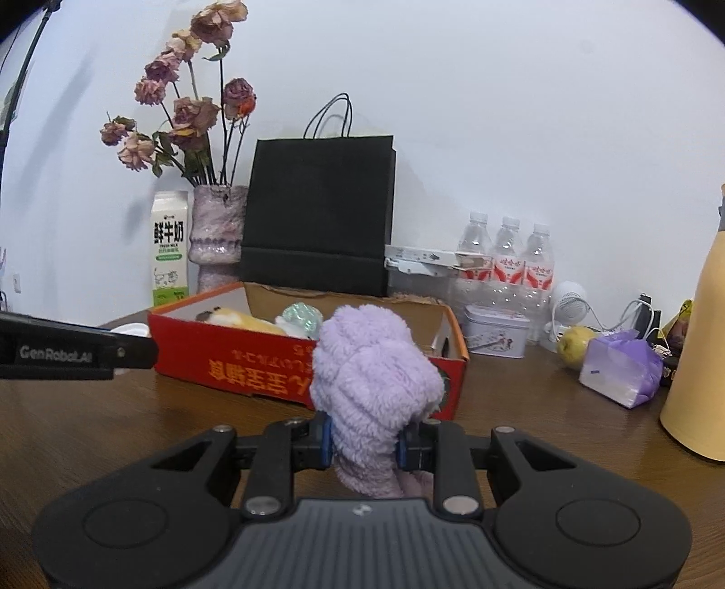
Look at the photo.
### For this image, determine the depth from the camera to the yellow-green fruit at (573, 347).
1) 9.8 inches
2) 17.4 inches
2

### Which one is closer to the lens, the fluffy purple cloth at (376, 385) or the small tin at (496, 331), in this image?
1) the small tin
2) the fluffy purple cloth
2

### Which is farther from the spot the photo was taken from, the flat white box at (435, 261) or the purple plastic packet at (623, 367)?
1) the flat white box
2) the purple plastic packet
1

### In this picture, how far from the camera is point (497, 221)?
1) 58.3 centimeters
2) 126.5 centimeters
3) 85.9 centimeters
1

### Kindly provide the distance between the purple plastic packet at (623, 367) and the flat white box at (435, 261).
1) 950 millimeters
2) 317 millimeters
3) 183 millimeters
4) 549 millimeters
2

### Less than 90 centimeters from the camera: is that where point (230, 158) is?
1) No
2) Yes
2

